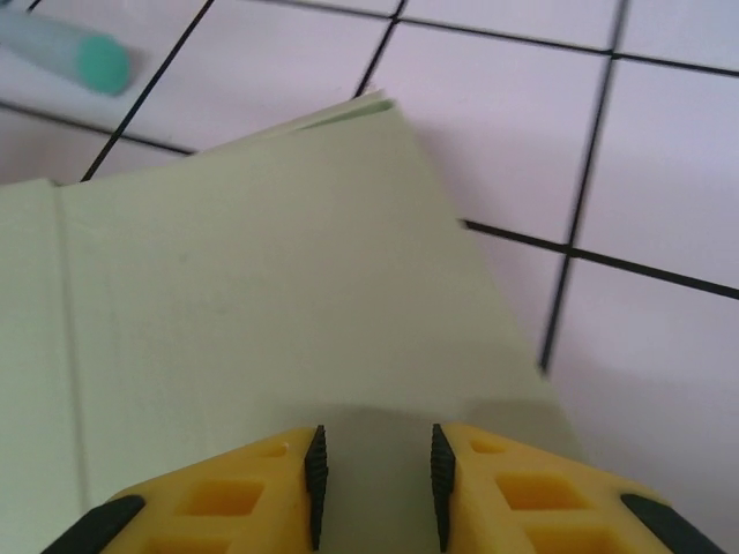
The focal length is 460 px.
the depth at pixel (x=375, y=306)? Measure in m. Number only. 0.116
Pixel (x=136, y=373) is less than 0.05m from camera, true? No.
If I drew a straight line from pixel (x=136, y=373) to pixel (x=522, y=291), how long would it be? Measure in m. Number only. 0.122
Estimate the depth separation of pixel (x=181, y=107) relative to pixel (x=537, y=345). Measure in m. Number only. 0.058
